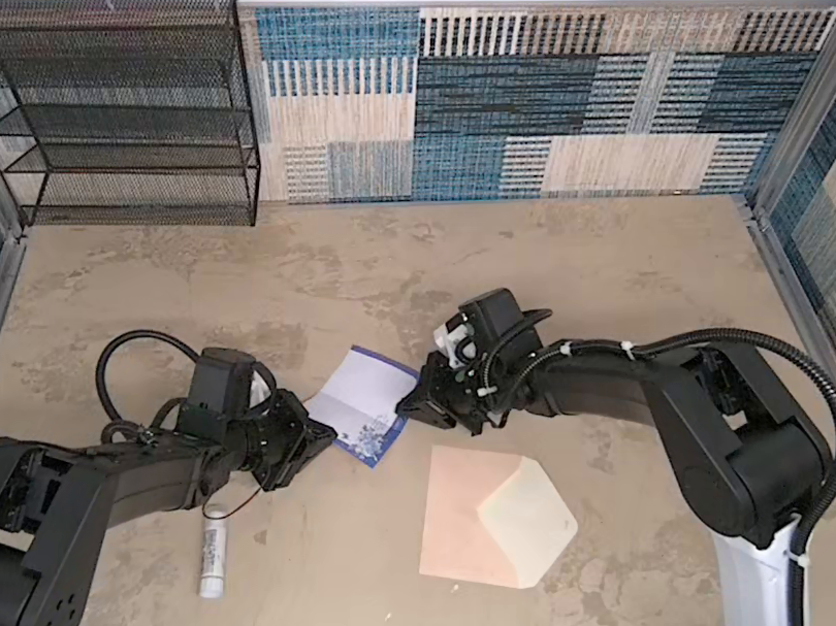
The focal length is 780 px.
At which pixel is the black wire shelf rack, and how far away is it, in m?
(101, 105), 1.116 m
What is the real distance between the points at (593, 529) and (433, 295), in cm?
38.0
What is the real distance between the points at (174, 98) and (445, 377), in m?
0.556
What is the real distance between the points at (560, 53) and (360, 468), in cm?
61.5
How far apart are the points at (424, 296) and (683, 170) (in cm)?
47.3
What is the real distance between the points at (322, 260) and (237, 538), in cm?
42.8
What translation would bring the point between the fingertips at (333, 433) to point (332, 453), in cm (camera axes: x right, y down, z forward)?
-0.1, 2.1, -1.1
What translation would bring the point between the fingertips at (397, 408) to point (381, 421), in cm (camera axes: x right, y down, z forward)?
-2.1, 1.5, -0.6
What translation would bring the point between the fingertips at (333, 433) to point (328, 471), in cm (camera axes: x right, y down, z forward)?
-0.7, 4.8, 0.8
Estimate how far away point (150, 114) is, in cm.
113.1
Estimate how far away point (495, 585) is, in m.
0.863
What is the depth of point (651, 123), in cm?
115.9
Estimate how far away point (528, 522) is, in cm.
91.0
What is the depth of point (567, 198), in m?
1.271
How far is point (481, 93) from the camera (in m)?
1.113
